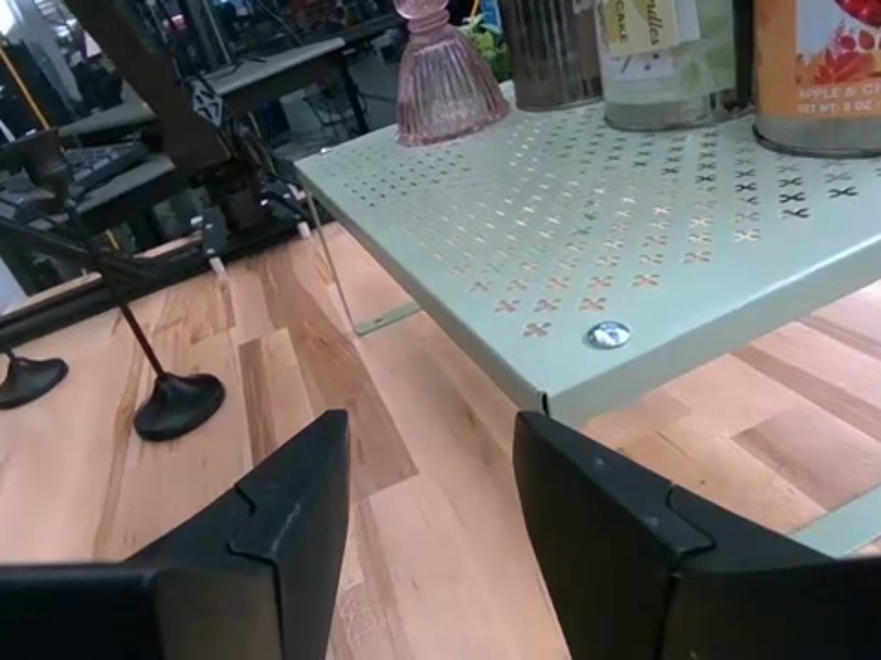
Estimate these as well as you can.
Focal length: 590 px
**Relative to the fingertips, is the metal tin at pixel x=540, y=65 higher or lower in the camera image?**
Higher

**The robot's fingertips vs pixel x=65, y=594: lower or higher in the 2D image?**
Higher

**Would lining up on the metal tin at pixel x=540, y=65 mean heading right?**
Yes

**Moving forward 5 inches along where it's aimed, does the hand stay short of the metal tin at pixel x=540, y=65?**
Yes

